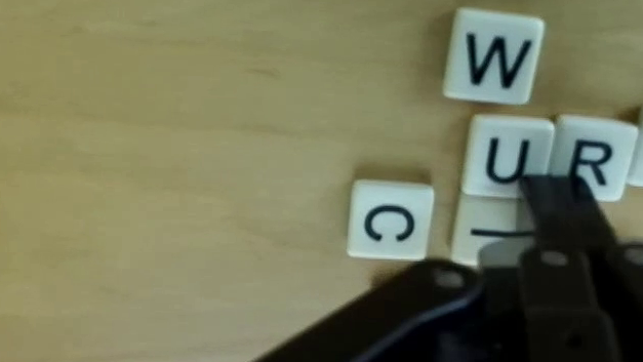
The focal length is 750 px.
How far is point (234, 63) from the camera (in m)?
0.156
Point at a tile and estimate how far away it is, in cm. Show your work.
Location: (496, 38)
Endpoints: (487, 102), (500, 13)
Size in pixels = sqrt((500 - 487)^2 + (102 - 13)^2) = 90 px
Actual size ≈ 1.9 cm
Depth = focal length * actual size / size in pixels = 750 * 1.9 / 90 = 15.8 cm
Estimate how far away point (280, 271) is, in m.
0.178
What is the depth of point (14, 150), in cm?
16.1
